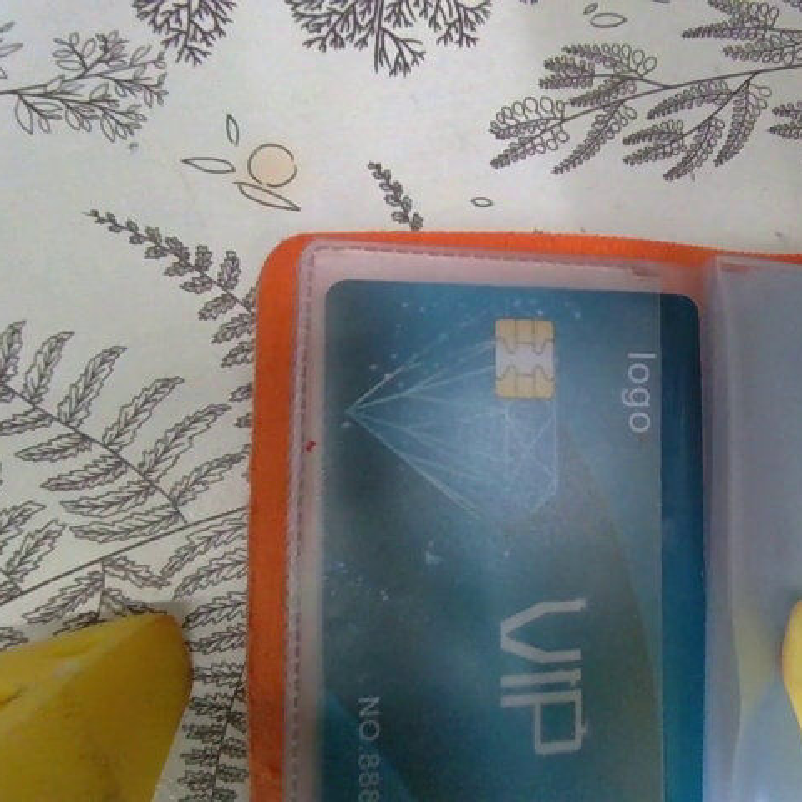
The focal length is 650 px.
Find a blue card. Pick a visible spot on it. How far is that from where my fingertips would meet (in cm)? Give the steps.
Where the fingertips would meet: pixel (481, 640), depth ≈ 9.4 cm
Blue card: pixel (513, 533), depth ≈ 8.8 cm
Ahead = object depth - fingertip depth = 8.8 - 9.4 = -0.6 cm
Right of the fingertips ≈ 0.4 cm
Down from the fingertips ≈ -1.7 cm
Total distance = √(ahead² + right² + down²) = √((-0.6)² + 0.4² + (-1.7)²) = 1.8 cm
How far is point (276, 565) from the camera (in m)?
0.089
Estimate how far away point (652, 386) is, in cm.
9.3
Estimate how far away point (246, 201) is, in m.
0.102
